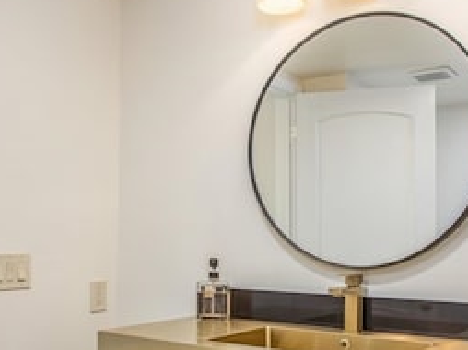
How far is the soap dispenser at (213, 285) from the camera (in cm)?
196.1
